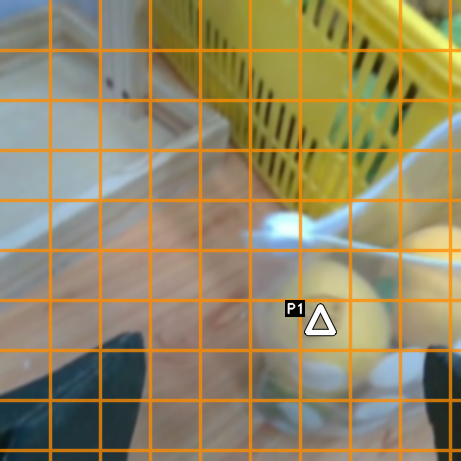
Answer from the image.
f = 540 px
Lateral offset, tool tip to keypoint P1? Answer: right by 15 mm
